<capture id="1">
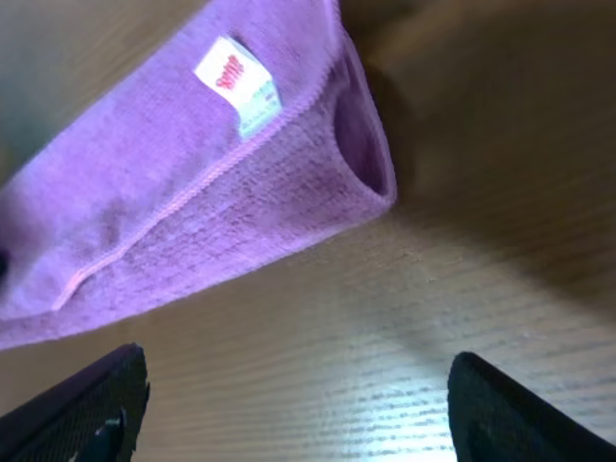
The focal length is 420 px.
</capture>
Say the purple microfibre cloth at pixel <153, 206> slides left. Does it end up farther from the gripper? Yes.
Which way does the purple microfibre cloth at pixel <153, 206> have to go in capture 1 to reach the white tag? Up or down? Up.
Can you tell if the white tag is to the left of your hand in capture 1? Yes.
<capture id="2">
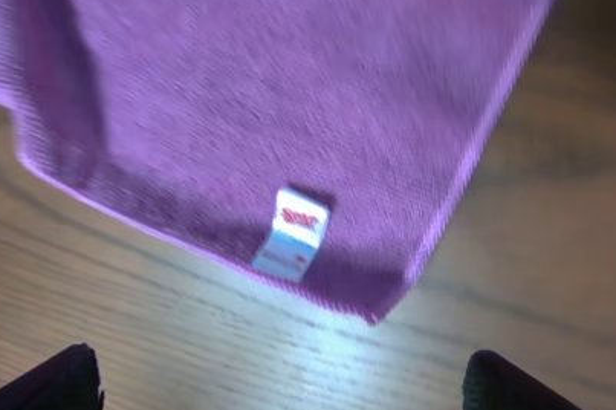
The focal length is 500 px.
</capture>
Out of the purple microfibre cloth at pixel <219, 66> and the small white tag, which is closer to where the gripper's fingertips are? The small white tag.
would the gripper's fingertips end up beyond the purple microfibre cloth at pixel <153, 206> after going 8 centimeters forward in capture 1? No.
